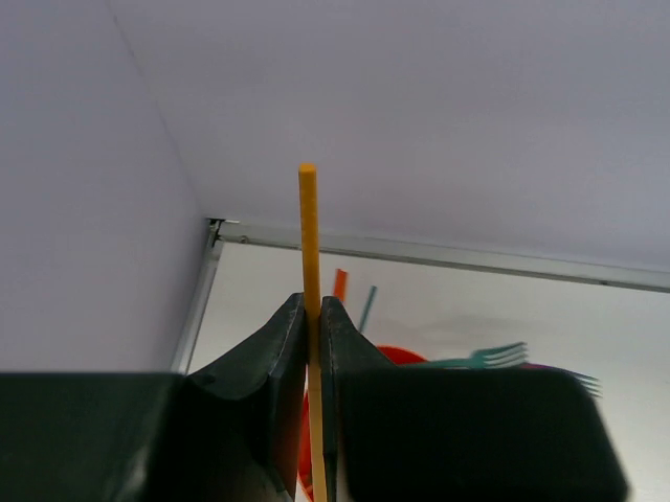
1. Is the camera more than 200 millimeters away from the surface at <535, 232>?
yes
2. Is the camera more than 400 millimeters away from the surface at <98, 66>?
no
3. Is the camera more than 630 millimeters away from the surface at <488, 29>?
no
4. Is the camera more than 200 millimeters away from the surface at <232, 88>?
yes
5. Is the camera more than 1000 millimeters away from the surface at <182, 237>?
no
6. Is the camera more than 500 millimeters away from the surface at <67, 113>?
no
